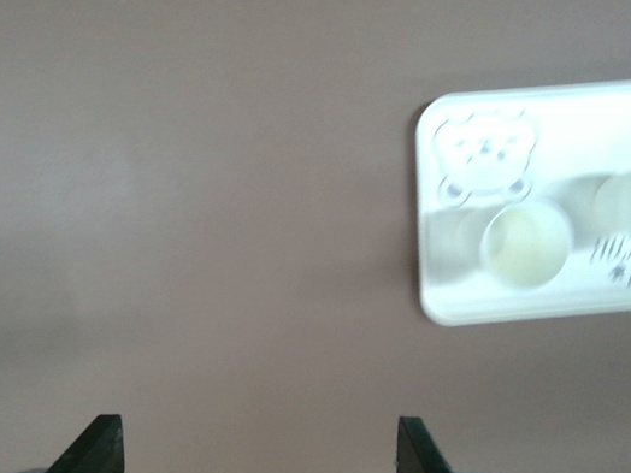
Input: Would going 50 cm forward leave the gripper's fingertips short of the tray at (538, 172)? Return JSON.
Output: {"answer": false}
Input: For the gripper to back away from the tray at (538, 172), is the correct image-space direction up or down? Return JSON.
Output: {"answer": "down"}
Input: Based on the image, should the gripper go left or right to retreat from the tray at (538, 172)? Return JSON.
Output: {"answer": "left"}
